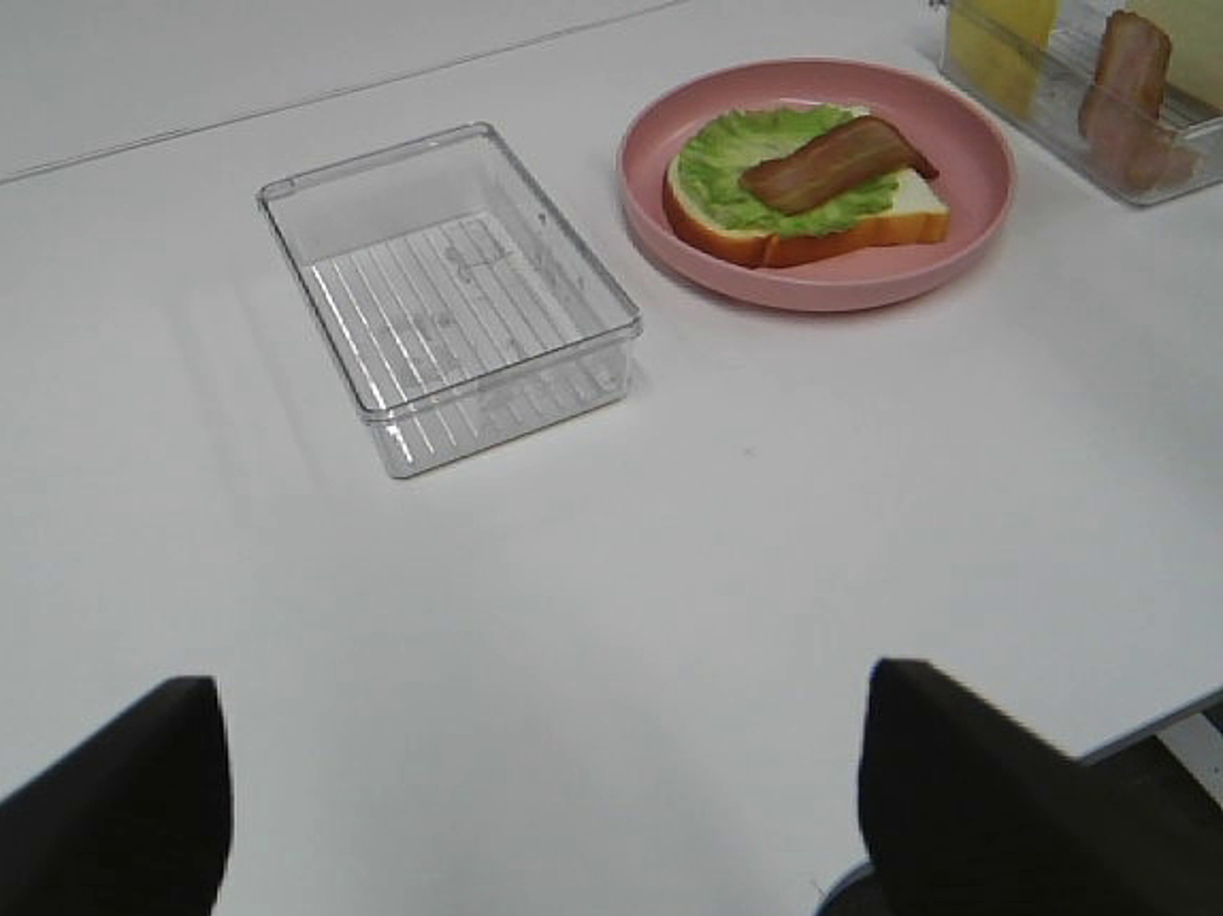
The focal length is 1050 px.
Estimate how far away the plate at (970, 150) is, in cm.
54.6
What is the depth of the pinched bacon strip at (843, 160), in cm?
56.9
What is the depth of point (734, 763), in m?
0.38
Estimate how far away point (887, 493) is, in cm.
45.6
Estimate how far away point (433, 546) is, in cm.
45.0
